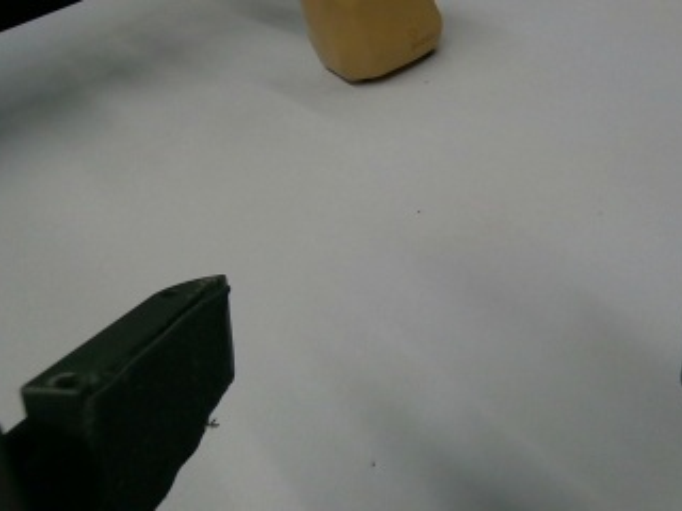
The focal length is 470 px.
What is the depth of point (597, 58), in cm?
26.4
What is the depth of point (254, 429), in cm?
15.9
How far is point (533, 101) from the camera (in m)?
0.25
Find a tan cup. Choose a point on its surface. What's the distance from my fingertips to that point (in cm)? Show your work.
Where the fingertips would meet: pixel (447, 282), depth: about 11.2 cm
Tan cup: pixel (371, 37), depth: about 26.8 cm
Forward = object depth - fingertip depth = 26.8 - 11.2 = 15.6 cm
Right of the fingertips: about -3.1 cm
Down from the fingertips: about -13.3 cm
Total distance = sqrt(forward^2 + right^2 + down^2) = sqrt(15.6^2 + (-3.1)^2 + (-13.3)^2) = 20.7 cm
